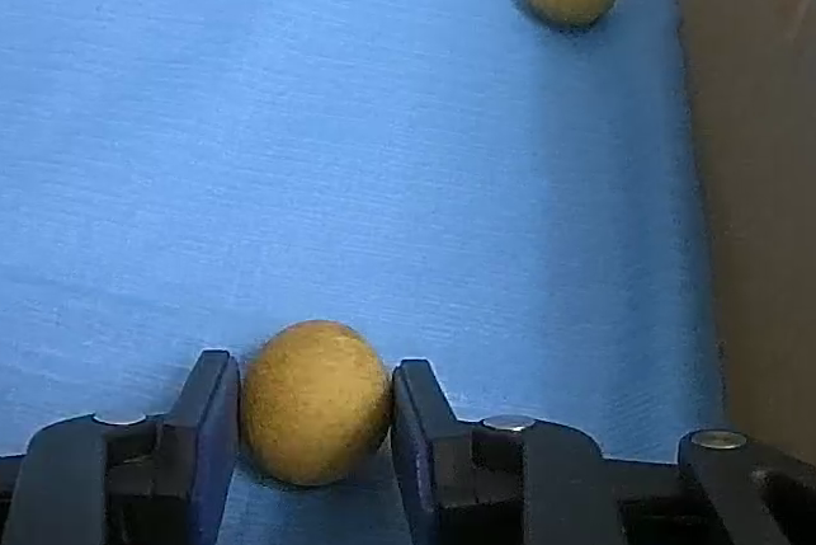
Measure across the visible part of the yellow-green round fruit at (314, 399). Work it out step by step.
Real size ≈ 2.5 cm
Edges: (314, 320), (314, 487)
Apparent size = 487 - 320 = 167 px
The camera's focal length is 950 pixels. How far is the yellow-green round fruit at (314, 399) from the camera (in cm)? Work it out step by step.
Depth = focal length × real size / apparent size = 950 × 2.5 / 167 = 14.2 cm
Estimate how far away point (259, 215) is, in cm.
21.7
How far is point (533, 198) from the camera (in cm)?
22.6
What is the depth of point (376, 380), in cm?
13.7
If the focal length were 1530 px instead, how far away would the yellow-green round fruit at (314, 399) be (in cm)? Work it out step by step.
Depth = focal length × real size / apparent size = 1530 × 2.5 / 167 = 22.9 cm
